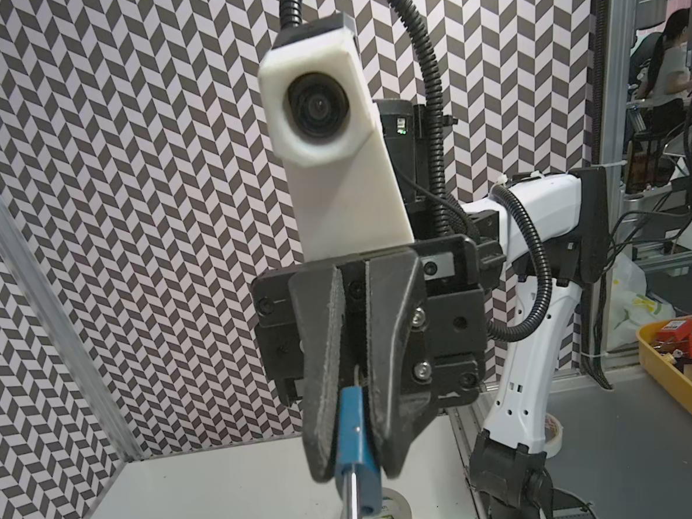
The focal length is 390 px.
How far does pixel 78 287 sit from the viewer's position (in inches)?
29.87

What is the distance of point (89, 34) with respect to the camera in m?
0.646

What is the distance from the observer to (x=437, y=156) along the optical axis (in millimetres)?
245

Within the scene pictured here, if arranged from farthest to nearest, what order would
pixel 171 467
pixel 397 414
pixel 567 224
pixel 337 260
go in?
pixel 171 467, pixel 567 224, pixel 337 260, pixel 397 414

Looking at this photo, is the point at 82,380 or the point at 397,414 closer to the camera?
the point at 397,414

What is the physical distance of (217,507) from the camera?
24.83 inches

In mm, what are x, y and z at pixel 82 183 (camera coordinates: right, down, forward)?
(-456, -114, 705)

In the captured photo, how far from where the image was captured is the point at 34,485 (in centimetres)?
62.8

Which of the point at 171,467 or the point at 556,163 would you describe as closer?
the point at 556,163

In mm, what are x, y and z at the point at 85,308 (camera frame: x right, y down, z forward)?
(-519, 99, 771)

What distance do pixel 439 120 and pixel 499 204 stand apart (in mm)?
158

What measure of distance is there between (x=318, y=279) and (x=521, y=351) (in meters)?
0.381

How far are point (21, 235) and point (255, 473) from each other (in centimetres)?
59.4

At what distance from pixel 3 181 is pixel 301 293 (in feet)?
2.652

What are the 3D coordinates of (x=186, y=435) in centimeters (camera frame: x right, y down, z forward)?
(-36.8, 38.8, 85.2)

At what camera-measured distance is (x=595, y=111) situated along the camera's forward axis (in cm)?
65.8

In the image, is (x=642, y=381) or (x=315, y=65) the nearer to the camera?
(x=315, y=65)

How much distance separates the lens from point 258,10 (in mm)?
638

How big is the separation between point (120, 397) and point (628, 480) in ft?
3.134

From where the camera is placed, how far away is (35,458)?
0.647 m

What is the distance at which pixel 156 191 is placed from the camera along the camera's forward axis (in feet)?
2.330

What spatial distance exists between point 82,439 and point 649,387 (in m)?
1.096

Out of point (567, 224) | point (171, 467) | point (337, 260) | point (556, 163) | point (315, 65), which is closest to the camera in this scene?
point (315, 65)
